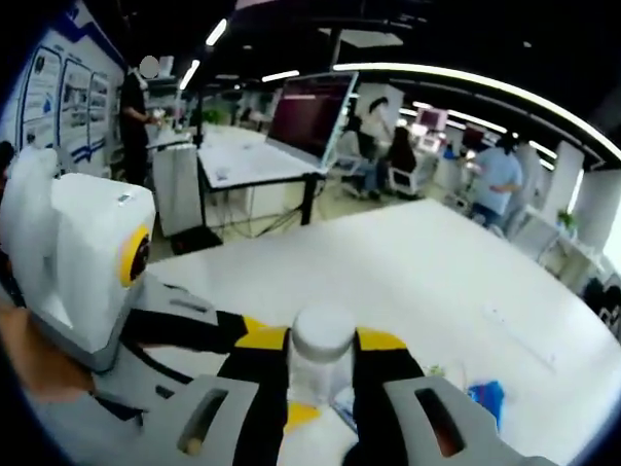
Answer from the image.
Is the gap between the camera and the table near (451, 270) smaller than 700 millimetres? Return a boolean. true
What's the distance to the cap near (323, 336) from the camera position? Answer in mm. Estimated at 98 millimetres.
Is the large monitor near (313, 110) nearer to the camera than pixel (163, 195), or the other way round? The large monitor near (313, 110) is closer to the camera.
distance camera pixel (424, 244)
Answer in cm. Its depth is about 56.0 centimetres.
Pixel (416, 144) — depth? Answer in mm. Somewhere near 3017 millimetres.
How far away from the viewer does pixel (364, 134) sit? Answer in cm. I'd estimate 290.6 centimetres.
